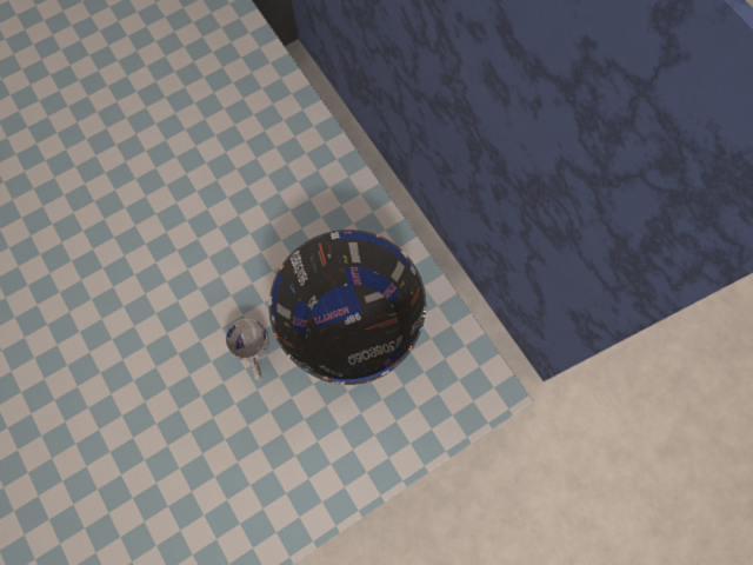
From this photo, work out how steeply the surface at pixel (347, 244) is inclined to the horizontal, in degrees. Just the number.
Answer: 85
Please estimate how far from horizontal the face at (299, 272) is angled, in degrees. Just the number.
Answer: 82
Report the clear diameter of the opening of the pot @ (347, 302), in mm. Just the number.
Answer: 240
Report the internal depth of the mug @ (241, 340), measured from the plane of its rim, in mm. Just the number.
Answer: 53
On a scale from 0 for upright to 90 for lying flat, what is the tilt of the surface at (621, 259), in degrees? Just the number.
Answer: 0
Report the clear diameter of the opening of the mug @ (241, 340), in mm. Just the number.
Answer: 70
